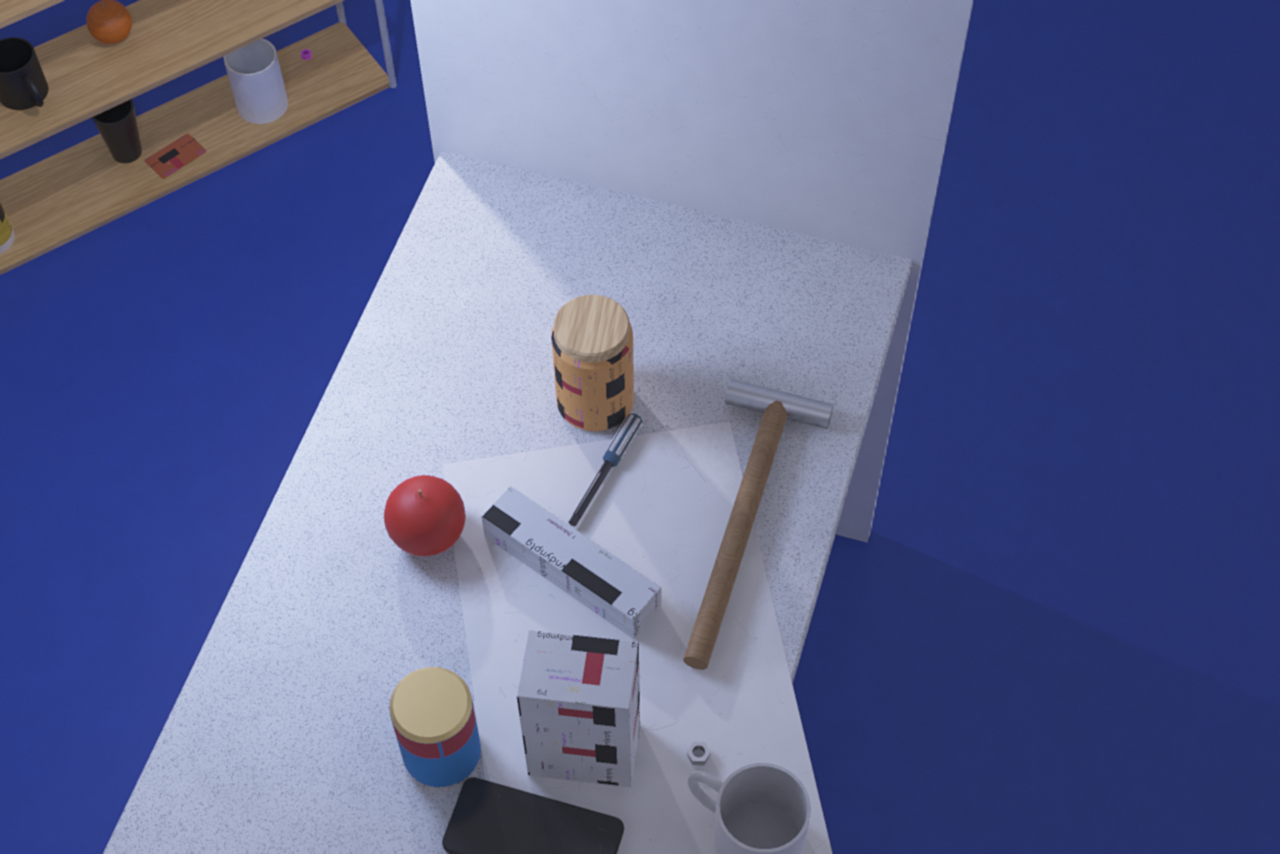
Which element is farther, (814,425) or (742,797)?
(814,425)

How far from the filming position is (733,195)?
6.786 ft

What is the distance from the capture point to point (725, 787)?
163.9 centimetres

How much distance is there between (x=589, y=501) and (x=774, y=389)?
0.760 feet

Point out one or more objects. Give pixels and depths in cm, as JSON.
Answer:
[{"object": "box", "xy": [572, 561], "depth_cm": 181.3}, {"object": "can", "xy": [435, 726], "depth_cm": 164.5}]

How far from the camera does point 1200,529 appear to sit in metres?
2.599

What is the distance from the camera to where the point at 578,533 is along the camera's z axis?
6.004 ft

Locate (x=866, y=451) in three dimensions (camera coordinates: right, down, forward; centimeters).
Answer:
(29.2, 3.2, 240.6)

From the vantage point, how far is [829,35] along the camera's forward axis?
182.7cm

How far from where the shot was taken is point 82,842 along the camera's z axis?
7.745 ft

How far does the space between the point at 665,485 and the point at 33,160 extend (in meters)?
1.547

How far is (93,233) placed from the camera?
290.2 centimetres

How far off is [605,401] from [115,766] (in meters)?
0.951

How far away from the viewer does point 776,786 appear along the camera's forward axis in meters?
1.676

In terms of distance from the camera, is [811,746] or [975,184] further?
[975,184]

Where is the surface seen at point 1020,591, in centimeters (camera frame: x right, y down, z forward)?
(52.0, 22.5, 254.7)

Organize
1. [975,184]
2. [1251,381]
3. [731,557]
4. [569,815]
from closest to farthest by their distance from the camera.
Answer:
[569,815], [731,557], [1251,381], [975,184]

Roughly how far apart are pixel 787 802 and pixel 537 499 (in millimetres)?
415
